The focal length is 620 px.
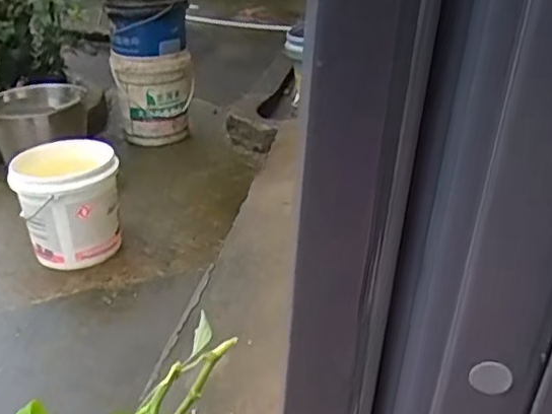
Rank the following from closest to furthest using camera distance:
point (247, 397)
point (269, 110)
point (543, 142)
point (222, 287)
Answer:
point (543, 142) < point (247, 397) < point (222, 287) < point (269, 110)

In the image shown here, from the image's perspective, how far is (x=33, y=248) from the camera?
1.507 meters

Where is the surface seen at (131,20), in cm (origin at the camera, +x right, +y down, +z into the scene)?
(-43.3, -55.7, 183.9)

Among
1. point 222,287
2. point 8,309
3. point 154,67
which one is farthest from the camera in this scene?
point 154,67

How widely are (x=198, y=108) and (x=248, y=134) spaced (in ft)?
0.873

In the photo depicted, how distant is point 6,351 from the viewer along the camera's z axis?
1219mm

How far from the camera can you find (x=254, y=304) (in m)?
1.196

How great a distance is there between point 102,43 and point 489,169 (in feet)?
6.404

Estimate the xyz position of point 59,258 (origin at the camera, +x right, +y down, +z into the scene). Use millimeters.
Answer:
(-519, 123, 1466)

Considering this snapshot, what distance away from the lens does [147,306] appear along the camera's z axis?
1.408 meters

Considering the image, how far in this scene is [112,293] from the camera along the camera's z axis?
140.2 cm

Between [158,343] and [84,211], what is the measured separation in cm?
35.5

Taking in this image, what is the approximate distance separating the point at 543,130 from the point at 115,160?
1249 millimetres

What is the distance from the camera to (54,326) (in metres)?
1.296

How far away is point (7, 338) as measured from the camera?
1235mm

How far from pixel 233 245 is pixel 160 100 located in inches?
32.98

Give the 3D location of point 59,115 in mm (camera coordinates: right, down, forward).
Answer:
(-598, -253, 1686)

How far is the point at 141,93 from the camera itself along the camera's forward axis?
78.72 inches

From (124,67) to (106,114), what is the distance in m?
0.403

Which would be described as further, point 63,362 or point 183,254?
point 183,254

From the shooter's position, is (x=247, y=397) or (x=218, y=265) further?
(x=218, y=265)

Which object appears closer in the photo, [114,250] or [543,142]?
[543,142]

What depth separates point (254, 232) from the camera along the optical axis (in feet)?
4.651
